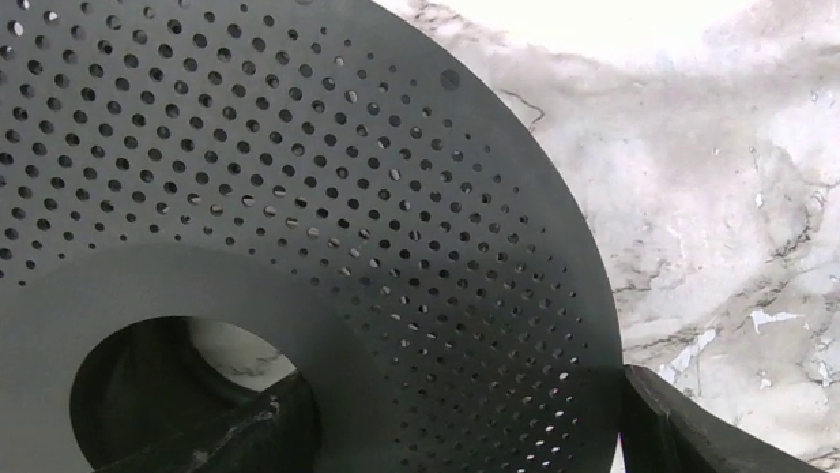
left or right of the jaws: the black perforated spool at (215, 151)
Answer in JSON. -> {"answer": "left"}
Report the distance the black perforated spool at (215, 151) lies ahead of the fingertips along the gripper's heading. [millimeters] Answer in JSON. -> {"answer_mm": 10}
